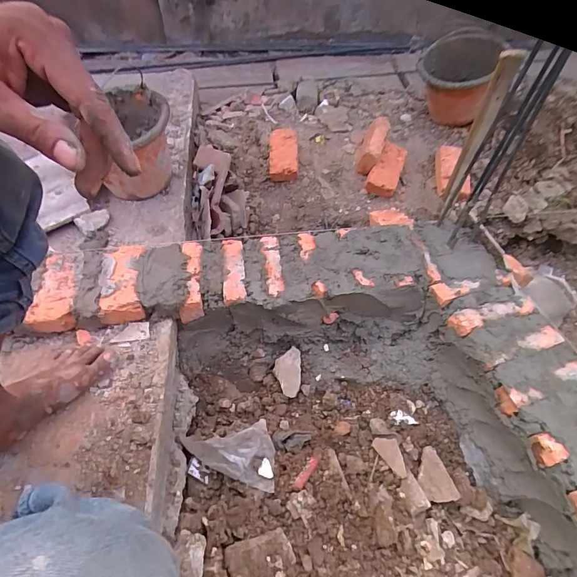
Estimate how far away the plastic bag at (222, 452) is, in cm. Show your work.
Edges: (181, 443), (273, 443)
Physical size ≈ 14.9 cm
Apparent size = 273 - 181 = 92 px
Focal length ≈ 370 px
Distance = focal length × physical size / apparent size = 370 × 14.9 / 92 = 59.9 cm
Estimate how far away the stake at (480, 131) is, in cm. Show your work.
Edges: (523, 49), (440, 217)
Physical size ≈ 33.7 cm
Apparent size = √((523 - 440)² + (217 - 49)²) = 187 px
Distance = focal length × physical size / apparent size = 370 × 33.7 / 187 = 66.7 cm
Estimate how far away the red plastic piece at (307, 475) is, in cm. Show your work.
Edges: (316, 456), (295, 489)
Physical size ≈ 6.6 cm
Apparent size = √((316 - 295)² + (489 - 456)²) = 39 px
Distance = focal length × physical size / apparent size = 370 × 6.6 / 39 = 62.6 cm
